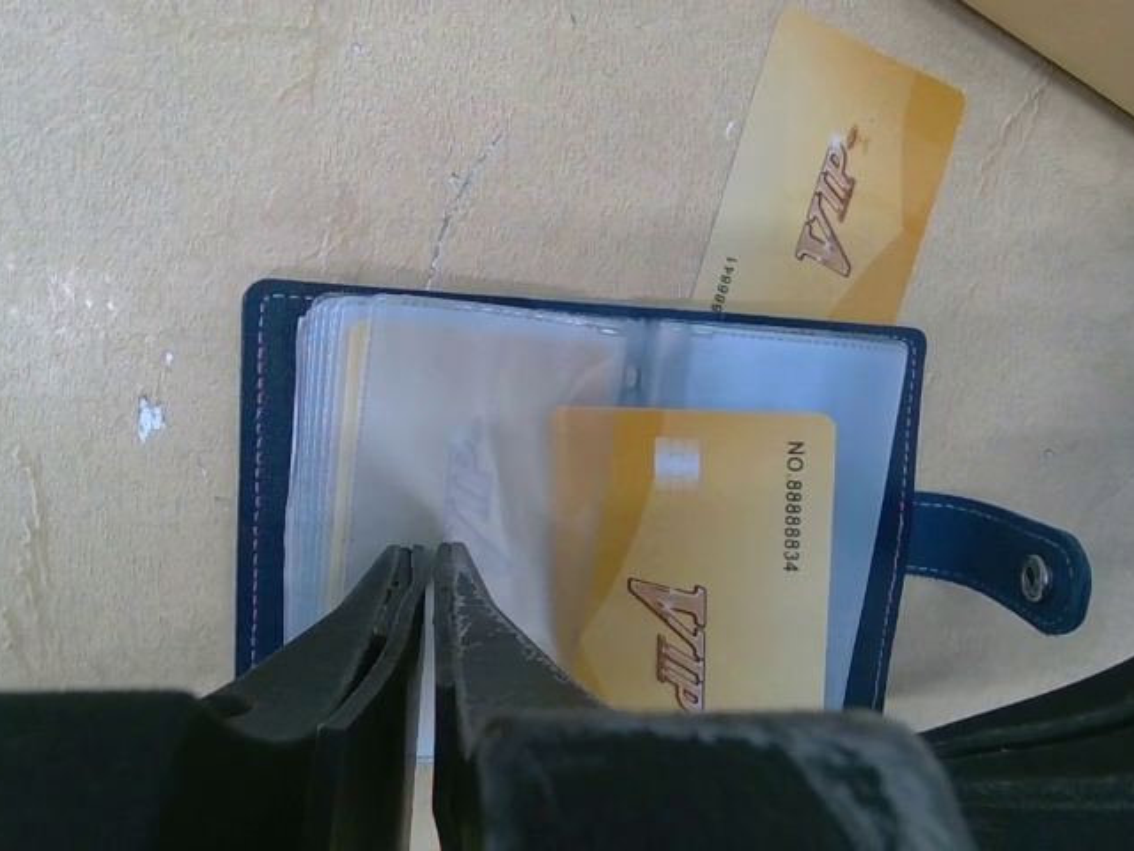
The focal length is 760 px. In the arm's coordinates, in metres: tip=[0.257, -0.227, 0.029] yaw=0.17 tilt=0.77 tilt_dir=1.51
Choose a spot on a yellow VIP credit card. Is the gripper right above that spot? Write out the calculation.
Yellow VIP credit card: at (693, 488)
Spot straight below the gripper: (414, 540)
Error right in the image ≈ 0.055 m
Error up in the image ≈ 0.013 m
Image right, in the arm's axes = (cos(yaw), sin(yaw)) = (cos(0.17), sin(0.17)) = (0.986, 0.169)
Image up, in the arm's axes = (-sin(yaw), cos(yaw)) = (-0.169, 0.986)
Move = error right × image right + error up × image up = 0.055 × (0.986, 0.169) + 0.013 × (-0.169, 0.986) = (0.052, 0.022) m
Target = tip + move = (0.257, -0.227) + (0.052, 0.022) = (0.309, -0.205) m
Length of the move = √(0.052² + 0.022²) = 0.056 m
Lined up (within 0.02 m)? 0.056 ≥ 0.02, so no
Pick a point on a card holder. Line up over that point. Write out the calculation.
Card holder: at (830, 367)
Spot straight below the gripper: (414, 540)
Error right in the image ≈ 0.093 m
Error up in the image ≈ 0.038 m
Image right, in the arm's axes = (cos(yaw), sin(yaw)) = (cos(0.17), sin(0.17)) = (0.986, 0.169)
Image up, in the arm's axes = (-sin(yaw), cos(yaw)) = (-0.169, 0.986)
Move = error right × image right + error up × image up = 0.093 × (0.986, 0.169) + 0.038 × (-0.169, 0.986) = (0.085, 0.053) m
Target = tip + move = (0.257, -0.227) + (0.085, 0.053) = (0.342, -0.174) m
Length of the move = √(0.085² + 0.053²) = 0.100 m
Lined up before the move (within 0.02 m)? 0.100 ≥ 0.02, so no
